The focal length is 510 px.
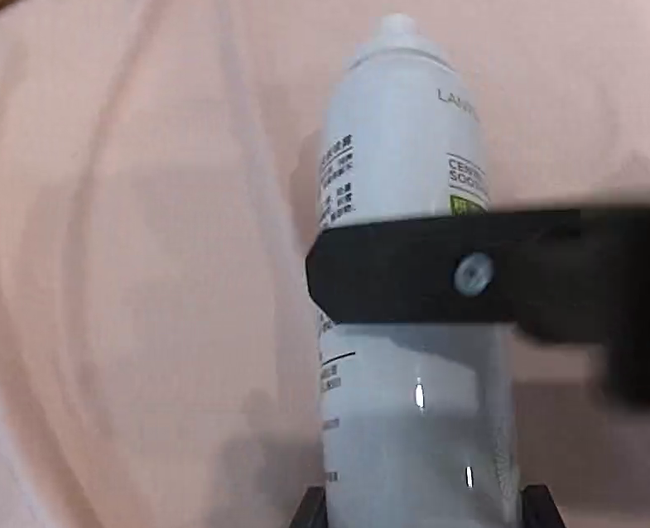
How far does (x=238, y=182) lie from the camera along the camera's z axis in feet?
0.52

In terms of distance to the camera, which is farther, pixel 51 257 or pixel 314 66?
pixel 314 66

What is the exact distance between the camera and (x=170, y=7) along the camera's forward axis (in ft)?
0.62

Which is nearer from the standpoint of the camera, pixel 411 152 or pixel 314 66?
pixel 411 152

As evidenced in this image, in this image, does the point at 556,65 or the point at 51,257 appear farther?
the point at 556,65

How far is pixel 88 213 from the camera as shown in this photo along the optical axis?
0.15m

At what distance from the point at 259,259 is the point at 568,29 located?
0.19 metres

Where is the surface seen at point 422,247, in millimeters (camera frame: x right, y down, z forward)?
(15, -3, 76)

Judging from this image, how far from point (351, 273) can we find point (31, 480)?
11.2 centimetres

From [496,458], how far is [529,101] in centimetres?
15.2

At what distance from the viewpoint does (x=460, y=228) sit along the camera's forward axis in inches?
2.83

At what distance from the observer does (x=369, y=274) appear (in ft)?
0.28

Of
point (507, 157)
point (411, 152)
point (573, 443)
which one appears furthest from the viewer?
point (507, 157)

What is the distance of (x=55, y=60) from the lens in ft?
0.58

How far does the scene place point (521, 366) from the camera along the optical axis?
146 mm

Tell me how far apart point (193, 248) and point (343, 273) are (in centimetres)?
7.6

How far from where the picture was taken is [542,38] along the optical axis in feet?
0.68

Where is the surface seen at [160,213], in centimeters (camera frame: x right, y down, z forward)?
(-5.2, -1.7, 15.3)

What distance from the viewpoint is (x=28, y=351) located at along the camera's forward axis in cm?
13.4

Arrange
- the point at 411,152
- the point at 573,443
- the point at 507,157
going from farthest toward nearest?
1. the point at 507,157
2. the point at 573,443
3. the point at 411,152

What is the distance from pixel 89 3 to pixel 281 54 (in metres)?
0.10

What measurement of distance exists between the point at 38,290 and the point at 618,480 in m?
0.20

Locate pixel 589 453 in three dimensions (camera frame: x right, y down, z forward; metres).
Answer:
(0.083, 0.059, 0.137)
